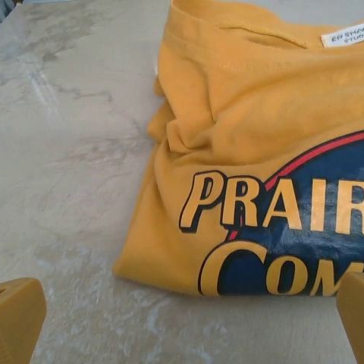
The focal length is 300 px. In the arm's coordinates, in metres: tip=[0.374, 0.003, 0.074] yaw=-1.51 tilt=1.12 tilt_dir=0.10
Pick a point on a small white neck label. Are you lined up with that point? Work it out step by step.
Small white neck label: pixel (358, 33)
Going straight down, the gripper lands at: (197, 327)
Gap right in the picture: about 0.110 m
Gap up in the picture: about 0.162 m
Picture right, in the arm's axes = (cos(yaw), sin(yaw)) = (cos(-1.51), sin(-1.51)) = (0.061, -0.998)
Picture up, in the arm's axes = (-sin(yaw), cos(yaw)) = (0.998, 0.061)
Move = gap right * picture right + gap up * picture up = 0.110 * (0.061, -0.998) + 0.162 * (0.998, 0.061) = (0.168, -0.100) m
New position = tip + move = (0.374, 0.003) + (0.168, -0.100) = (0.542, -0.097) m
Distance to move = sqrt(0.168^2 + (-0.100)^2) = 0.196 m
Lined up (within 0.02 m)? 0.196 >= 0.02, so no
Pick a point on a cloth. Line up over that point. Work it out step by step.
Cloth: pixel (272, 144)
Going straight down, the gripper lands at: (197, 327)
Gap right in the picture: about 0.041 m
Gap up in the picture: about 0.073 m
Picture right, in the arm's axes = (cos(yaw), sin(yaw)) = (cos(-1.51), sin(-1.51)) = (0.061, -0.998)
Picture up, in the arm's axes = (-sin(yaw), cos(yaw)) = (0.998, 0.061)
Move = gap right * picture right + gap up * picture up = 0.041 * (0.061, -0.998) + 0.073 * (0.998, 0.061) = (0.075, -0.036) m
New position = tip + move = (0.374, 0.003) + (0.075, -0.036) = (0.449, -0.033) m
Distance to move = sqrt(0.075^2 + (-0.036)^2) = 0.083 m
Lined up before the move (within 0.02 m)? 0.083 >= 0.02, so no
